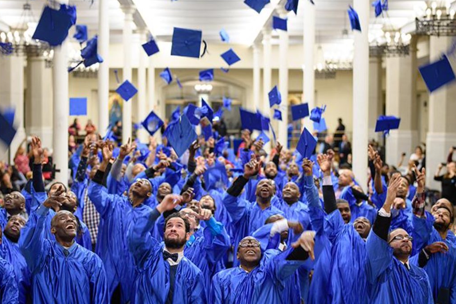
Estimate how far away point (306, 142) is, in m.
10.461
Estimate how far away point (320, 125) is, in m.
16.891
